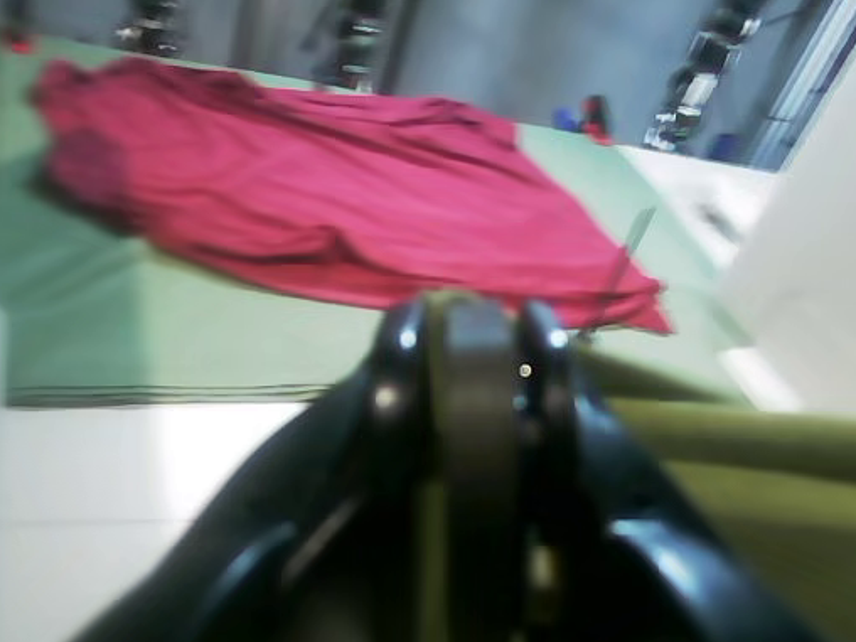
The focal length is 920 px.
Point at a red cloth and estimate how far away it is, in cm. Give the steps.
Pixel: (349, 197)
Edge pixels: (51, 155), (600, 229)
Apparent size = sqrt((600 - 51)**2 + (229 - 155)**2) = 554 px
True size ~ 66.4 cm
Distance from the camera = focal length * true size / apparent size = 920 * 66.4 / 554 = 110.3 cm
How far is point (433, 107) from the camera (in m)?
1.342
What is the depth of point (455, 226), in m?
1.098
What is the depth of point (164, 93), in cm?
110.7
